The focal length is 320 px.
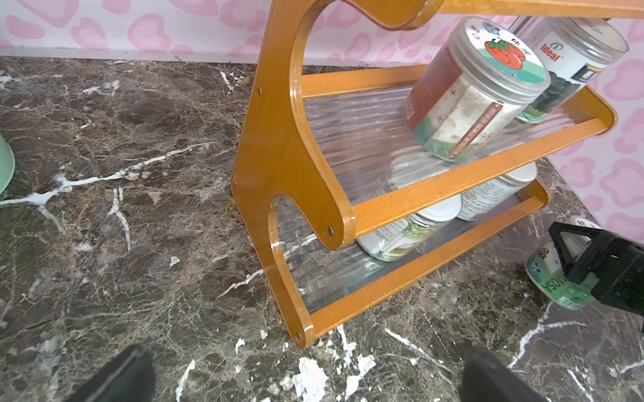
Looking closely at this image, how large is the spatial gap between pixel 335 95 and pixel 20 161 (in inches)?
12.87

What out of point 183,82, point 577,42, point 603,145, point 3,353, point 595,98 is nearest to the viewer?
point 3,353

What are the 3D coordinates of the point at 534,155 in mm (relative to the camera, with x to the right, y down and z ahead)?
(228, -47, 359)

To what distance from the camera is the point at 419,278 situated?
1.302 feet

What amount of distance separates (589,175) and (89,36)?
3.134ft

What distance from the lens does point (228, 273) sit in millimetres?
337

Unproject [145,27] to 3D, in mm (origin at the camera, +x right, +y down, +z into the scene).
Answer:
(-252, -232, 429)

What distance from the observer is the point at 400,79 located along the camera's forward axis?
13.34 inches

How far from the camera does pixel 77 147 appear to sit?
33.9 cm

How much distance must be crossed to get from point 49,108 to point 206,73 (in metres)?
0.196

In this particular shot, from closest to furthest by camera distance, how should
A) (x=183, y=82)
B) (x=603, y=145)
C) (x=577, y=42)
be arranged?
(x=577, y=42)
(x=183, y=82)
(x=603, y=145)

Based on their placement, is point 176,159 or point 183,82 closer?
point 176,159

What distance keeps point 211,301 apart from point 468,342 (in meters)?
0.303

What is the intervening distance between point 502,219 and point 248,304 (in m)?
0.395

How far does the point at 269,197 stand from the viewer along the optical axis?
0.293 meters

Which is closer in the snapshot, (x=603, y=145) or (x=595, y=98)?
(x=595, y=98)

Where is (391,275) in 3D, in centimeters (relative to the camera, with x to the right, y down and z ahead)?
(8.0, 8.0, 38.5)

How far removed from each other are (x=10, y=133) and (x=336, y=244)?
0.367 metres

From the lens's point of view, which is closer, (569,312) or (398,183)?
(398,183)

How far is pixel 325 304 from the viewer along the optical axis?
1.165 ft

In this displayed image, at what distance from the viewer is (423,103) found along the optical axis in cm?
28.6

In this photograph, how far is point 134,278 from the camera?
0.302 m

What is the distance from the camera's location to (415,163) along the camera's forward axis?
0.938 feet
